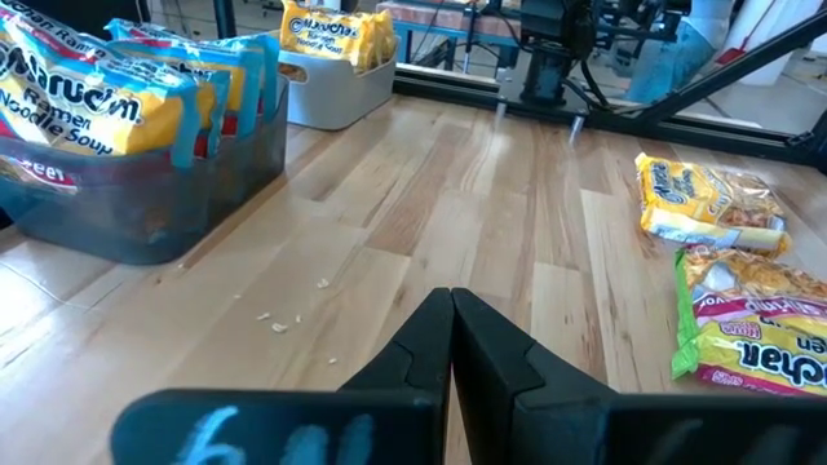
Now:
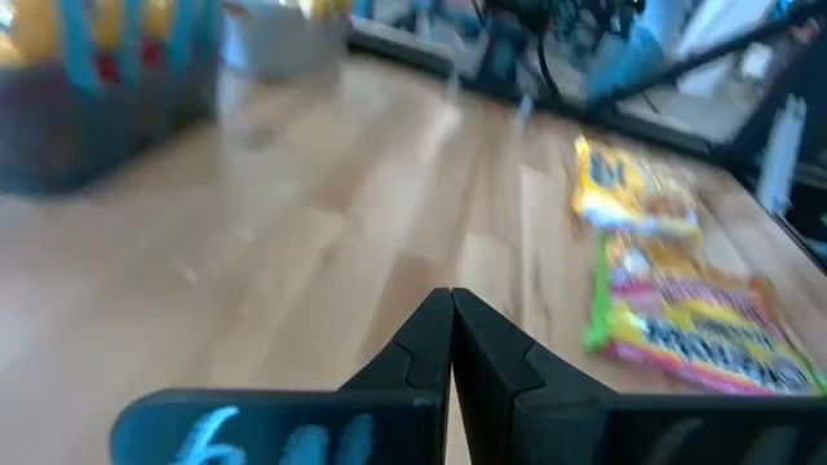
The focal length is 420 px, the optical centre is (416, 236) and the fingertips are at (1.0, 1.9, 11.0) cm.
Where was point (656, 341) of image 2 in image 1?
[753, 362]
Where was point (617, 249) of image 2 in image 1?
[695, 266]
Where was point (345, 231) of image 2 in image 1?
[412, 271]
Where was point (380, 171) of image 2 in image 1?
[439, 208]
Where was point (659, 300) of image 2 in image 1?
[752, 318]
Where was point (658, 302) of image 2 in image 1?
[751, 321]
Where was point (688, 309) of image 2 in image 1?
[786, 326]
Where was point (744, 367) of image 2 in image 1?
out of view
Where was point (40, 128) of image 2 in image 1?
[148, 207]
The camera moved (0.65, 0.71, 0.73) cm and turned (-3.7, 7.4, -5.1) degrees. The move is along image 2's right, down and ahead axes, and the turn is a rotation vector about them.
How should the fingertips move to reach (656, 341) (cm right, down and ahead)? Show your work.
Same point in image 1: (753, 362)
Lens distortion: small
With the camera's turn undone = (753, 362) rotated by (3.7, -7.4, 5.1) degrees = (657, 348)
Shift in y = 348 − 341 = 7 px, too small to triangulate
Depth ≈ 24.2 cm
Right of the camera ≈ 14.0 cm
Down from the camera ≈ 6.1 cm
Offset = (right, down, depth) − fingertips = (14.0, 6.1, 24.2) − (1.0, 1.9, 11.0) = (13.0, 4.2, 13.2) cm
Between the fingers? no
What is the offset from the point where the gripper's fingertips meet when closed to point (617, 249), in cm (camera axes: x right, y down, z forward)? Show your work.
Same point in image 1: (695, 266)
Lens distortion: small
With the camera's turn undone = (695, 266) rotated by (3.7, -7.4, 5.1) degrees = (620, 258)
Shift in y = 258 − 249 = 9 px, too small to triangulate
Depth ≈ 29.6 cm
Right of the camera = (x − centre x) × depth / focal length = (617 − 416) × 29.6 / 420 = 14.2 cm
Down from the camera = (y − centre y) × depth / focal length = (249 − 236) × 29.6 / 420 = 0.9 cm
Offset = (right, down, depth) − fingertips = (14.2, 0.9, 29.6) − (1.0, 1.9, 11.0) = (13.2, -1.0, 18.6) cm
Between the fingers? no
